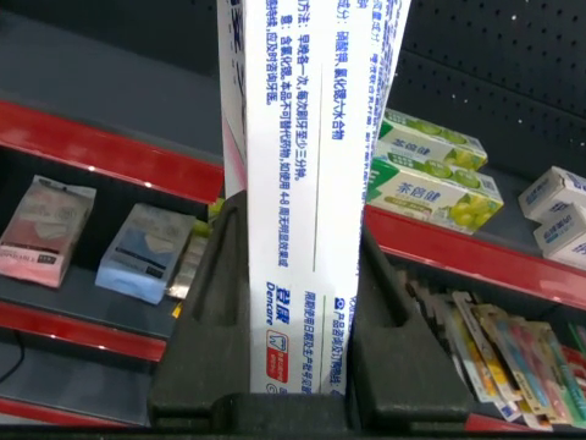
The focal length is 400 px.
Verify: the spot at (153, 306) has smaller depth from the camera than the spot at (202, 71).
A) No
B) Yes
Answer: A
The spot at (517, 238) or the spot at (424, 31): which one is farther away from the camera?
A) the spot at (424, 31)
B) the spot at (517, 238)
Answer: A
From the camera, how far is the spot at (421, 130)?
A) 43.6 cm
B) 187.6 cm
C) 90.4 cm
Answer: A
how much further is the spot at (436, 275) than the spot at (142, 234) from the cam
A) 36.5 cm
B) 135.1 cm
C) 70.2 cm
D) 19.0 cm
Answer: D
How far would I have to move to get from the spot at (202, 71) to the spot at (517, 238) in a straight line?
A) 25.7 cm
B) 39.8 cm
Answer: B
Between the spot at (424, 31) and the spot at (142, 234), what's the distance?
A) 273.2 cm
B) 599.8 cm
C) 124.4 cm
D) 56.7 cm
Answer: D
